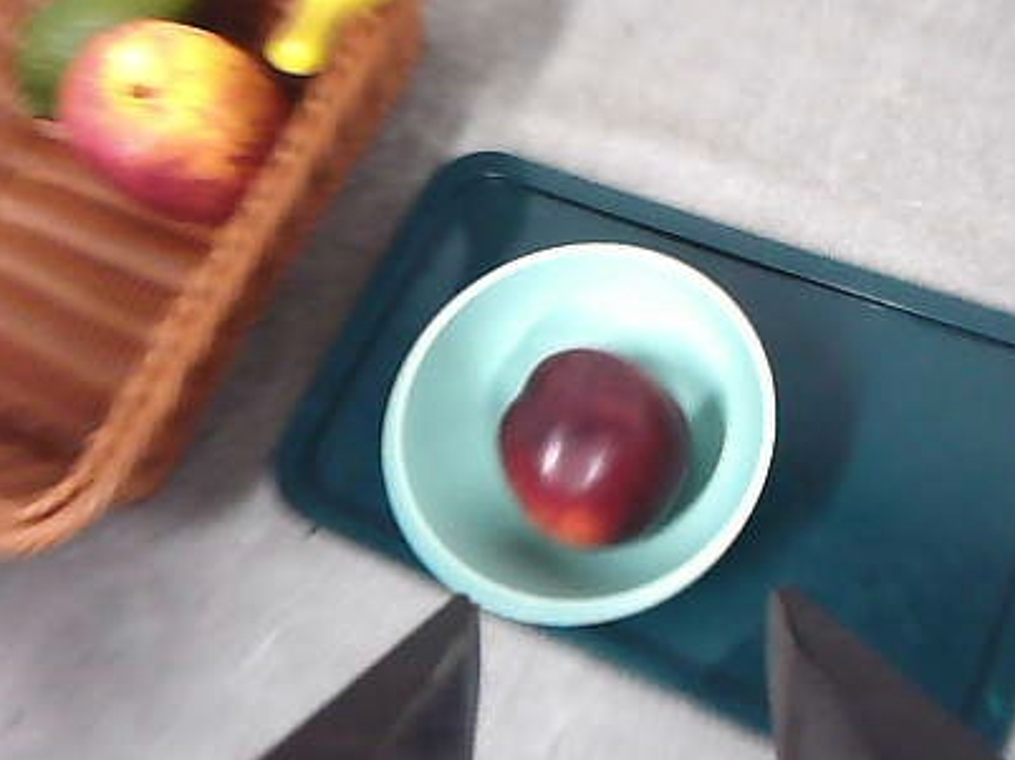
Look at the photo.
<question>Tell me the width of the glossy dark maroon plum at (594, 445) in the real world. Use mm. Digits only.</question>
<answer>56</answer>
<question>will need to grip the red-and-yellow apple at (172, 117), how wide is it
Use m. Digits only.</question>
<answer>0.075</answer>
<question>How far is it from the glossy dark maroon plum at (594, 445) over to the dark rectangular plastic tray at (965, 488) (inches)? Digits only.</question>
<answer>4.9</answer>
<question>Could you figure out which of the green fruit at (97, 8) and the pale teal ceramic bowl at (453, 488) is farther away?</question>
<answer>green fruit</answer>
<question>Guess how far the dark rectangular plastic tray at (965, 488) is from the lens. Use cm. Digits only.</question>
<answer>37.1</answer>
